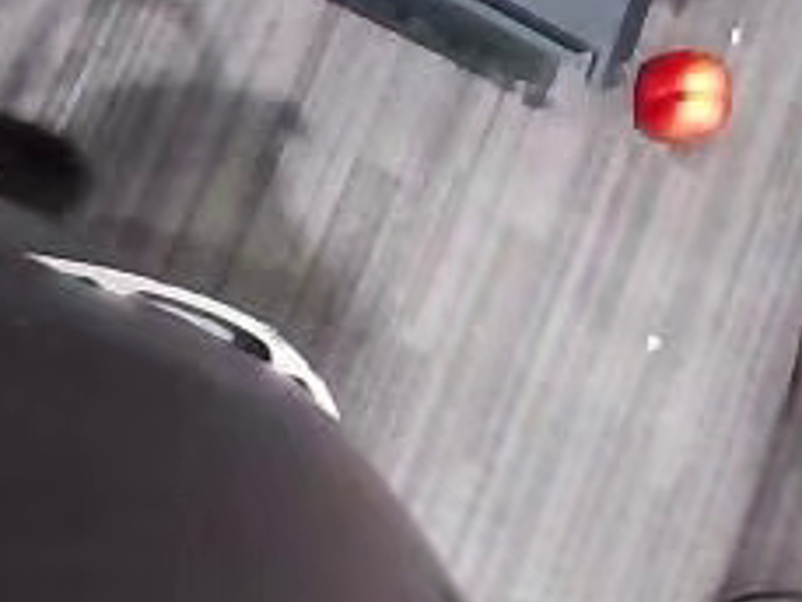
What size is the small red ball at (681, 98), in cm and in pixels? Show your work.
Real size ≈ 5.7 cm
Endpoints: (635, 98), (730, 98)
Apparent size = 730 − 635 = 95 px
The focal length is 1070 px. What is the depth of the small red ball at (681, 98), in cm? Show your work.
Depth = focal length × real size ÷ apparent size = 1070 × 5.7 ÷ 95 = 64.2 cm
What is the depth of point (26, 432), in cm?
14.1
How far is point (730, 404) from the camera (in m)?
0.71
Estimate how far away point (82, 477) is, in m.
0.13
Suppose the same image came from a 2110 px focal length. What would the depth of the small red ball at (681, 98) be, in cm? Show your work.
Depth = focal length × real size ÷ apparent size = 2110 × 5.7 ÷ 95 = 126.6 cm
